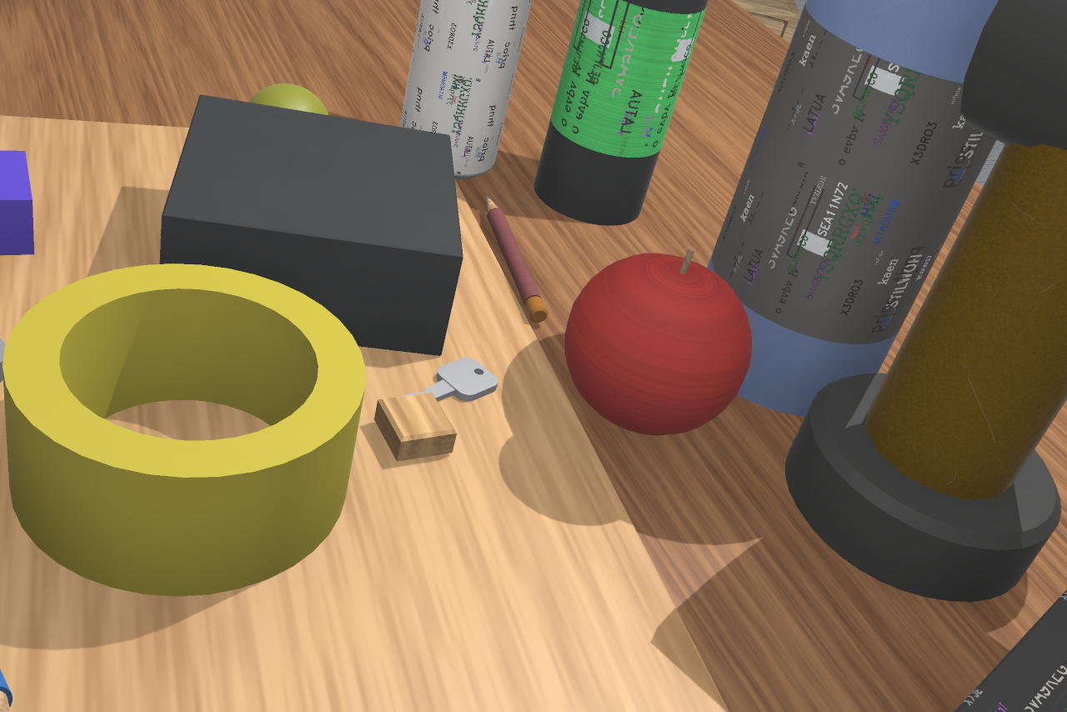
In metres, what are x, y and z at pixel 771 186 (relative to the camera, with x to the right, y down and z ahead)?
(0.095, -0.068, 0.445)

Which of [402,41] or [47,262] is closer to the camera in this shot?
[47,262]

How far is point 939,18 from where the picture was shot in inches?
15.09

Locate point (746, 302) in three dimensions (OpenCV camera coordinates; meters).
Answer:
(0.089, -0.023, 0.467)

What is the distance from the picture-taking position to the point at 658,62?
1.749 feet

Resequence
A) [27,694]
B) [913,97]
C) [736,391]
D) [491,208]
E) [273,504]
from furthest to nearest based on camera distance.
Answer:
[491,208] → [736,391] → [913,97] → [273,504] → [27,694]

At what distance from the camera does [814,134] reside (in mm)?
423

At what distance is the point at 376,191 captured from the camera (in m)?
0.45

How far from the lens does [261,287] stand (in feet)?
1.25

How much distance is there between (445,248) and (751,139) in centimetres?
36.1

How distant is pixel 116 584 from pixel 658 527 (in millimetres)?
185

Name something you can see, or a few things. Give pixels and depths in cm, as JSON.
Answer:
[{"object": "box", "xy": [323, 215], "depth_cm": 42.7}, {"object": "block", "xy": [414, 426], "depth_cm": 39.7}]

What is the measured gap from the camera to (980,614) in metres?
0.41

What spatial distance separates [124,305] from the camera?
36.2 centimetres

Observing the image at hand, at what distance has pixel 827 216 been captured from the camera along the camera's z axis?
0.43 m

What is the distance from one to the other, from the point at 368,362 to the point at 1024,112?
24.9cm

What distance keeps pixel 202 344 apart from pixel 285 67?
0.31 meters

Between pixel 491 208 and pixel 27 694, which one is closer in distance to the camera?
pixel 27 694
